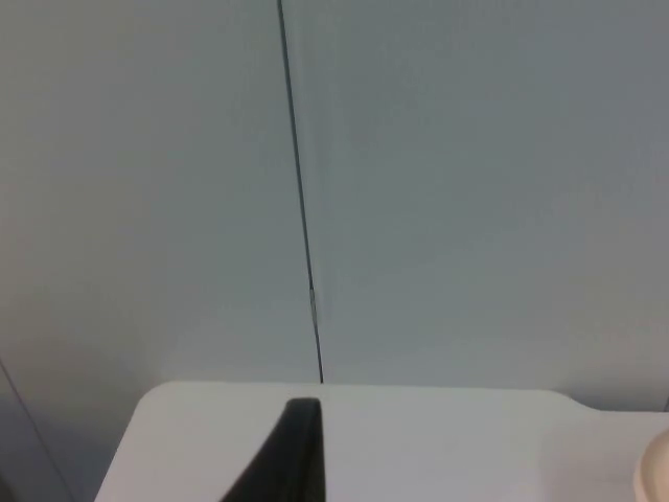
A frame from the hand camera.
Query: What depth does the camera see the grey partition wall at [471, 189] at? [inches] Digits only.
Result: 23.2
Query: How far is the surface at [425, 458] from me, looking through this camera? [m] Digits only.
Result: 0.680
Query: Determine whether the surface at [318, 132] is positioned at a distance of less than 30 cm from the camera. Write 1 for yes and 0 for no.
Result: 0
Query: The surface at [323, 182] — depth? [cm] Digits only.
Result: 59.6
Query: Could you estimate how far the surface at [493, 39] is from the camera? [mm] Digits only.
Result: 505
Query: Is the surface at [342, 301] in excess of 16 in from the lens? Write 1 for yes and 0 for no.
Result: 1
